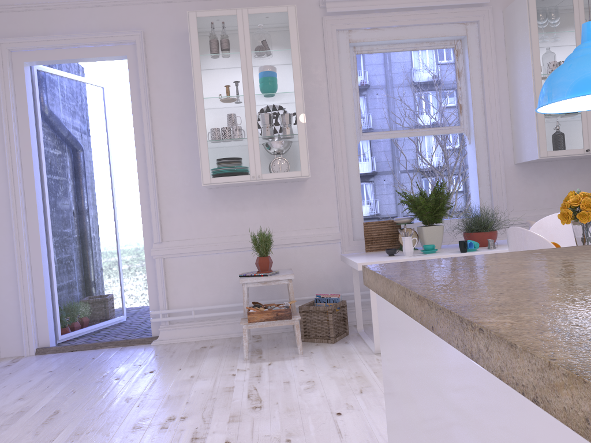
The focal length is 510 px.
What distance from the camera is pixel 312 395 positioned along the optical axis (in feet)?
8.90

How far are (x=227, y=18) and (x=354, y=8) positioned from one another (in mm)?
1080

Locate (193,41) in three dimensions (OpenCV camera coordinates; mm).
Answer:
(-760, -1346, 3820)

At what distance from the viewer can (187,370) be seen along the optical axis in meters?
3.38

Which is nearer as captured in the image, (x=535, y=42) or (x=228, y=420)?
(x=228, y=420)

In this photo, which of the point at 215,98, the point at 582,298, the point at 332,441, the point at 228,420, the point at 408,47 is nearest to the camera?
the point at 582,298

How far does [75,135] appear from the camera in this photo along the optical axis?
15.7 feet

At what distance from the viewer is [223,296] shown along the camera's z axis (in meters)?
4.25

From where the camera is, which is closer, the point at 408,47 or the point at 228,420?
the point at 228,420

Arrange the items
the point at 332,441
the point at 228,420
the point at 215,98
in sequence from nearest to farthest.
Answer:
the point at 332,441, the point at 228,420, the point at 215,98

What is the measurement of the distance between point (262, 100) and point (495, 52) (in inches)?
82.2

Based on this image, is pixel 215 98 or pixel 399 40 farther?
pixel 399 40

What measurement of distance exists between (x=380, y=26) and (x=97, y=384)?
349 cm

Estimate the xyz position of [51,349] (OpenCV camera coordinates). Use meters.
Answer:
(-1.98, 1.04, 4.17)

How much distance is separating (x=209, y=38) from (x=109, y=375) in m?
2.50

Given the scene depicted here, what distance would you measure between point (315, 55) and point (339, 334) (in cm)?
229

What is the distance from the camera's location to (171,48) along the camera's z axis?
13.8 ft

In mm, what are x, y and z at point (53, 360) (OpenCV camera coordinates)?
(-1859, 1068, 3938)

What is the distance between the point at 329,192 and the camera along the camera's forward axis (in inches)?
169

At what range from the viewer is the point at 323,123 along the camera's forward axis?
429 cm

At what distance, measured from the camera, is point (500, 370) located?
19.6 inches

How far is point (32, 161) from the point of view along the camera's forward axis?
419cm

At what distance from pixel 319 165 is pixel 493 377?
383 centimetres
